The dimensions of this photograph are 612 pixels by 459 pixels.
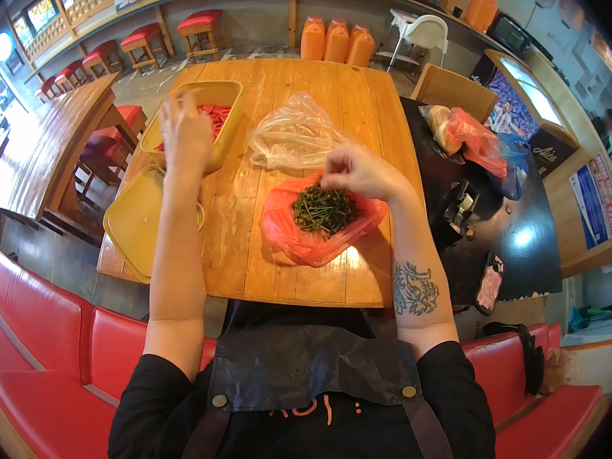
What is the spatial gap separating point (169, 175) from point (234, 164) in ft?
0.52

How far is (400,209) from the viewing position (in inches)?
10.75

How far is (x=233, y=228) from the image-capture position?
354 mm

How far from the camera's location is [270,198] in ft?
1.15

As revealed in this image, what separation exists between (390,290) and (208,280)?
275 millimetres

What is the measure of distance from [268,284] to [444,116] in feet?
1.94

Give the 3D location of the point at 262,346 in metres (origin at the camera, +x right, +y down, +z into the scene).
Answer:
(-0.050, 0.138, 0.253)

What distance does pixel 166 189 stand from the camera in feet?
0.82

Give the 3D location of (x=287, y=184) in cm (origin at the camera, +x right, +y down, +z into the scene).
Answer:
(-2.8, -7.0, 36.5)

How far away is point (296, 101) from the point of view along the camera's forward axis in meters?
0.38

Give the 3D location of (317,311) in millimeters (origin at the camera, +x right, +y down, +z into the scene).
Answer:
(23, 163, 454)

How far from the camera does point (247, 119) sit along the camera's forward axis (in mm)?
429

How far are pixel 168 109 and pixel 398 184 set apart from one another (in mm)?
301

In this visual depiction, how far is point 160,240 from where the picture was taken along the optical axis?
254mm

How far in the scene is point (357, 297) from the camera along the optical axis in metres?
0.34

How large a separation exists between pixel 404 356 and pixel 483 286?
1.110 ft

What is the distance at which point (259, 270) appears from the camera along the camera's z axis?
0.34 m

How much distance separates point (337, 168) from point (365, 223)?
9.7 cm
